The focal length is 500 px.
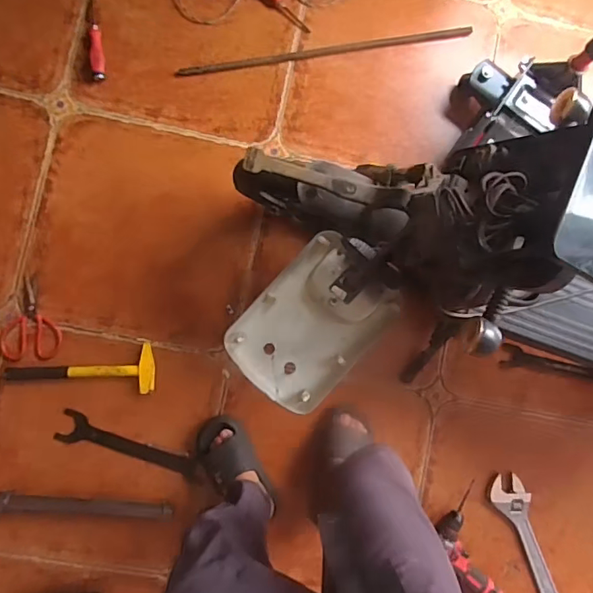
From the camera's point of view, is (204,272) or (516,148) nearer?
(516,148)

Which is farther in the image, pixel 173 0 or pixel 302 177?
pixel 173 0

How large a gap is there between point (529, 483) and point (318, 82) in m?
1.07

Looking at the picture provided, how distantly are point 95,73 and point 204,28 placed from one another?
0.855 ft

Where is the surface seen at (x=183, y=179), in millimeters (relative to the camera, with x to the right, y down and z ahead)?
(-260, -272, 1160)

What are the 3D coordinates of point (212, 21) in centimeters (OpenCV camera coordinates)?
(-19.0, -62.2, 112.0)

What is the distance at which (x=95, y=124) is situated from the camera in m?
1.12

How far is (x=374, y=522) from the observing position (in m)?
0.58

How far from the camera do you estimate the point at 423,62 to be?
3.799 ft

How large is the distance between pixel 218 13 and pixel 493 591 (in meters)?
1.43

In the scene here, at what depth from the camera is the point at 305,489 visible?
1146 millimetres

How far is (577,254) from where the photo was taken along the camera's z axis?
362 mm

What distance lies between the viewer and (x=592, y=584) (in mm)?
1154

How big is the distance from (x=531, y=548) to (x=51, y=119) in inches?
57.42

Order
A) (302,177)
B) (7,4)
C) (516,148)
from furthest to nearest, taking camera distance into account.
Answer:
(7,4), (302,177), (516,148)

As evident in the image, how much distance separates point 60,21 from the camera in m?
1.11

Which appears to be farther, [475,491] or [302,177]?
[475,491]

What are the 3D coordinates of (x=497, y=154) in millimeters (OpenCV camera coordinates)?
(237, -168, 569)

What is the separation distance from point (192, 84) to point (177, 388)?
0.69 m

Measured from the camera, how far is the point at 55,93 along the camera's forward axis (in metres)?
1.10

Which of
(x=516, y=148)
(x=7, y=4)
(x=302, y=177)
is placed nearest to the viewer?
(x=516, y=148)

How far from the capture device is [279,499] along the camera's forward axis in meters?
1.15

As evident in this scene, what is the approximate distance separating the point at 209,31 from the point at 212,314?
641 mm
